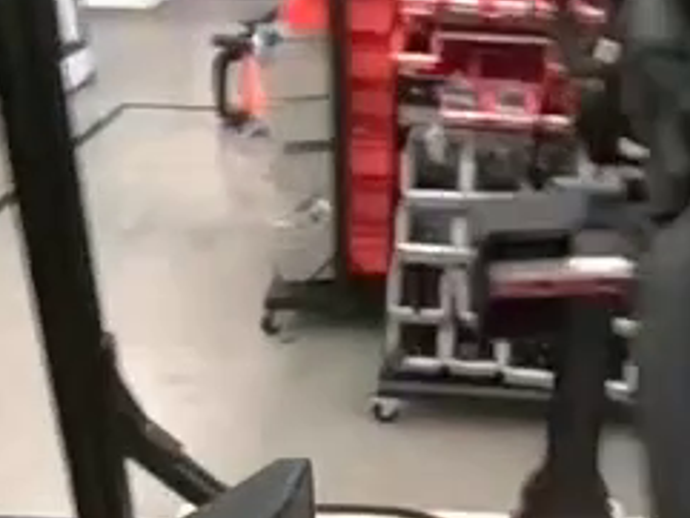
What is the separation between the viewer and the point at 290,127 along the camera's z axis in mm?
2779

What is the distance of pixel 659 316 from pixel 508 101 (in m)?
2.06

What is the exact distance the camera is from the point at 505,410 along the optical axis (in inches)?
95.85

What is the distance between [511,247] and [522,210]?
0.01 meters

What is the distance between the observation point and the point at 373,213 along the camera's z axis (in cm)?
266.9

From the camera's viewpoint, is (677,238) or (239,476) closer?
(677,238)

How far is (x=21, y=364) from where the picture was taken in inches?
109.73

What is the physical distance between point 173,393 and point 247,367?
0.749ft

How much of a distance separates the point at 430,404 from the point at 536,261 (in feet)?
7.35

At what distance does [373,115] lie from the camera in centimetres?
253.2

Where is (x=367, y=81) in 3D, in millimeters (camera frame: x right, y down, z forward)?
(71, -467, 2512)

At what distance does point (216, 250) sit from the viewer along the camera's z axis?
343.9 centimetres

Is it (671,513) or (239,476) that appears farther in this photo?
(239,476)

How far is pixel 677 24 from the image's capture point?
29.5cm

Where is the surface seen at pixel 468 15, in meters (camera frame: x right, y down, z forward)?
(0.284, -0.544, 2.107)

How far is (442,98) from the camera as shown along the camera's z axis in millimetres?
2247

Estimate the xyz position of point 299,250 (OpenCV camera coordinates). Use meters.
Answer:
(-0.134, -0.022, 2.964)

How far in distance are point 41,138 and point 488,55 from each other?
1.72 meters

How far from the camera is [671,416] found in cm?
16.8

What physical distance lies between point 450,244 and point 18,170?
1794mm
